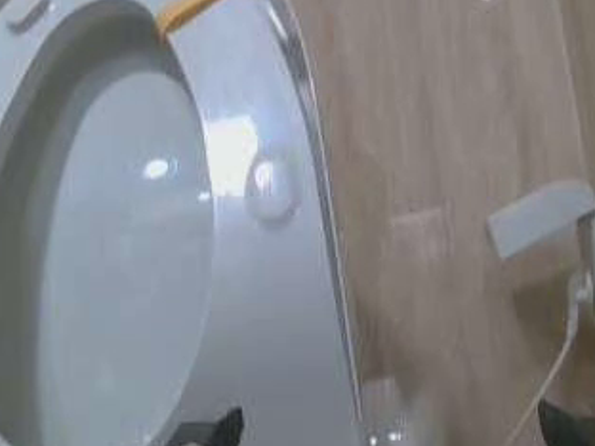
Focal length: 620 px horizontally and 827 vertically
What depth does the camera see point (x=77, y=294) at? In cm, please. It's roughly 52.6 centimetres from the lens.
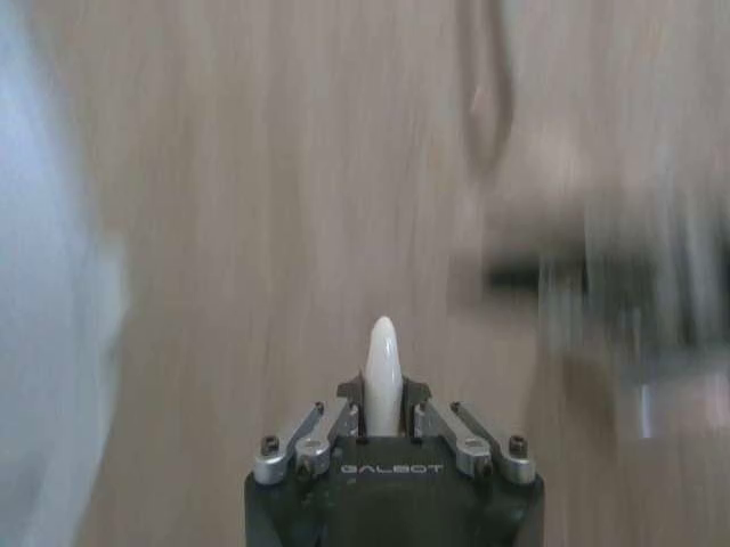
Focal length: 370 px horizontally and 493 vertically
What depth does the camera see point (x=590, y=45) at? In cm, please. It's roughly 40.0 centimetres from the lens.
